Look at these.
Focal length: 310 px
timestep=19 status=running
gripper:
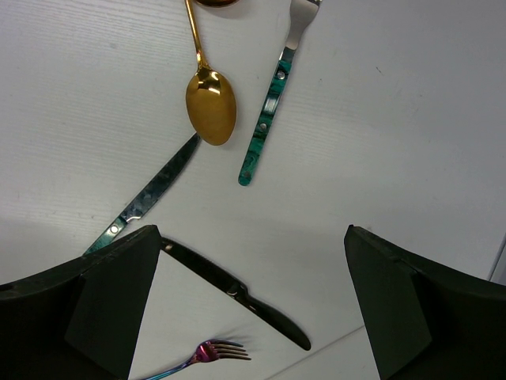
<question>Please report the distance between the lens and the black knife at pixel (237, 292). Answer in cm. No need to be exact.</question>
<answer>32 centimetres</answer>
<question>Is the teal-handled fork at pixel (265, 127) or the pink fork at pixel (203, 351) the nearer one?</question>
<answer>The teal-handled fork</answer>
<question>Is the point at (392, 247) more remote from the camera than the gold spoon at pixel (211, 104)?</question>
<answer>Nope</answer>
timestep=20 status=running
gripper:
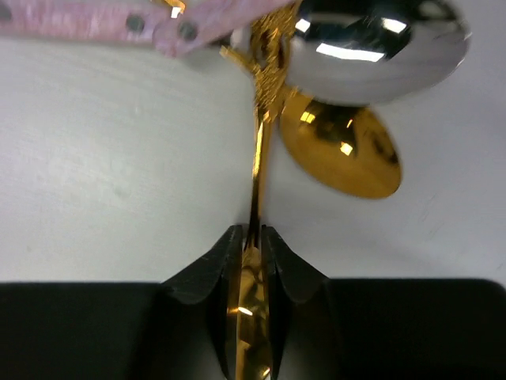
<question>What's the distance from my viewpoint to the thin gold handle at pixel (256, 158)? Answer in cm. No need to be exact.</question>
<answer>13 centimetres</answer>
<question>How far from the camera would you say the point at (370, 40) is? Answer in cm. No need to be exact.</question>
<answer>9 centimetres</answer>
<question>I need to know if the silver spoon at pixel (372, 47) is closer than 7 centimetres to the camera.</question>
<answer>Nope</answer>
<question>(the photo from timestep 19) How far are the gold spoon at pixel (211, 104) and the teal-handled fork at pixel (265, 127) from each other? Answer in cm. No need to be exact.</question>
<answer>5 centimetres</answer>
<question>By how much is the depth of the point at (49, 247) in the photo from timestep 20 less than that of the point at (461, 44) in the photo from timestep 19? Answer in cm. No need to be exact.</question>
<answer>12 centimetres</answer>
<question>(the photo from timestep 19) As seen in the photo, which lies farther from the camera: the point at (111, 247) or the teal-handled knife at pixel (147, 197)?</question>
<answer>The teal-handled knife at pixel (147, 197)</answer>
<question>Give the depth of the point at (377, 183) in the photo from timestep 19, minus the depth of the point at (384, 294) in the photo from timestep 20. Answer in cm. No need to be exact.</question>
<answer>27 centimetres</answer>
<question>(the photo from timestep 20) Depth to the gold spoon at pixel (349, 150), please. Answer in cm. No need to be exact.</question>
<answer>11 centimetres</answer>
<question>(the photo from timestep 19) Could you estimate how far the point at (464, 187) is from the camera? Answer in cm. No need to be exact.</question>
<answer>31 centimetres</answer>
